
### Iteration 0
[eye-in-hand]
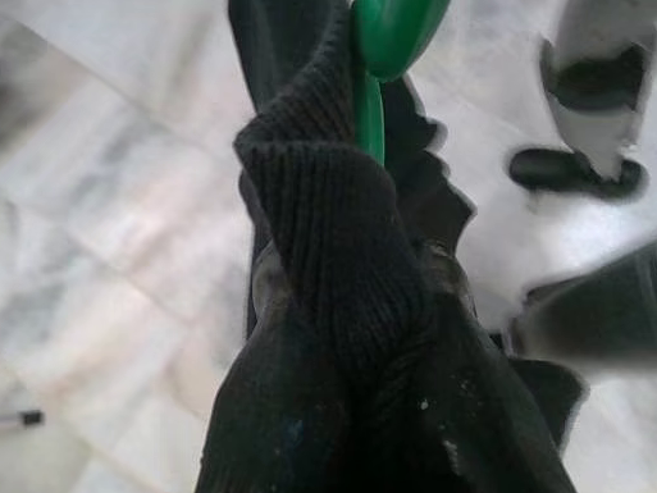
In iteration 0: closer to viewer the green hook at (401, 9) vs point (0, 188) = the green hook at (401, 9)

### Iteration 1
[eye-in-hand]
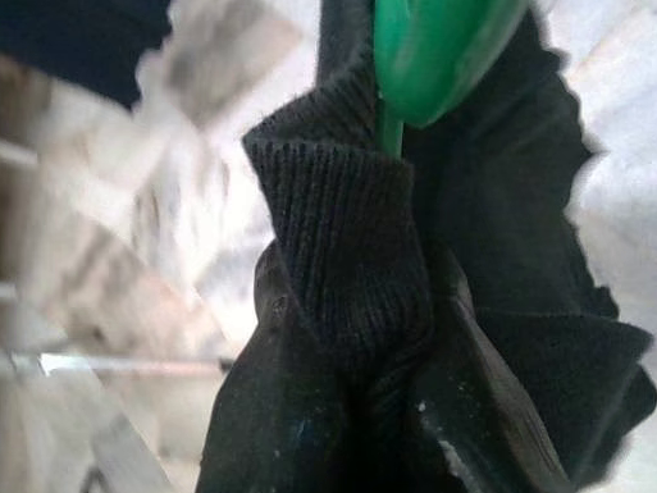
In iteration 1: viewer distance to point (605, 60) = 72.7 cm
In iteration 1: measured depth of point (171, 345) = 104.0 cm
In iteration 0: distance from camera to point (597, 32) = 40.9 cm
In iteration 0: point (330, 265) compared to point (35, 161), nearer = point (330, 265)
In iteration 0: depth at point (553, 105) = 51.9 cm
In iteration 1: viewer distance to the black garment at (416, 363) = 6.0 cm
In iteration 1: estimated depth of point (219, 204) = 102.2 cm
